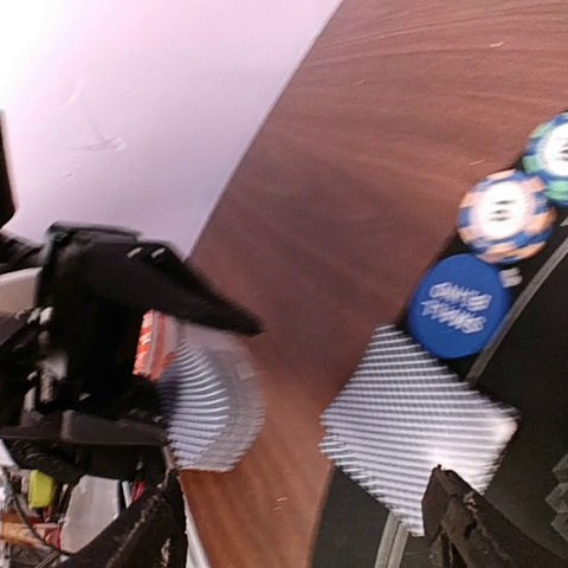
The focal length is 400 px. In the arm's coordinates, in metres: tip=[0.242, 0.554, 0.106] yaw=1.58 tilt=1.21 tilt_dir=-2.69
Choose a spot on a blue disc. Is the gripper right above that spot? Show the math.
Blue disc: at (462, 301)
Where the gripper would land: (465, 491)
Error right in the image ≈ 0.018 m
Error up in the image ≈ 0.079 m
Image right, in the arm's axes = (cos(yaw), sin(yaw)) = (cos(1.58), sin(1.58)) = (-0.009, 1.000)
Image up, in the arm's axes = (-sin(yaw), cos(yaw)) = (-1.000, -0.009)
Move = error right · image right + error up · image up = 0.018 · (-0.009, 1.000) + 0.079 · (-1.000, -0.009) = (-0.079, 0.017) m
Target = tip + move = (0.242, 0.554) + (-0.079, 0.017) = (0.163, 0.571) m
Length of the move = √((-0.079)² + 0.017²) = 0.081 m
Lined up (within 0.02 m)? 0.081 ≥ 0.02, so no
